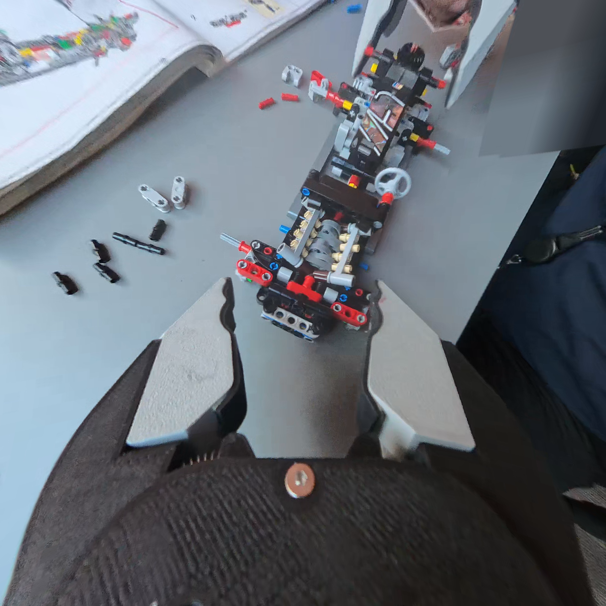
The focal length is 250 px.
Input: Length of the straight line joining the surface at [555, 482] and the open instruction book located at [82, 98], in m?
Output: approx 0.571 m
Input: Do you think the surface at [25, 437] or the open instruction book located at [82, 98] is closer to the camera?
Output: It's the surface at [25, 437].
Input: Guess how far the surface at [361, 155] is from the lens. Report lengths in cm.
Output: Approximately 17.4 cm.
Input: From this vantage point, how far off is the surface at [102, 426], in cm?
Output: Looks like 6.3 cm.
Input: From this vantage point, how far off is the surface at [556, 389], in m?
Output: The depth is 0.271 m.
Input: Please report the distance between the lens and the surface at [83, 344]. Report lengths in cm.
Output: Looks like 15.3 cm.
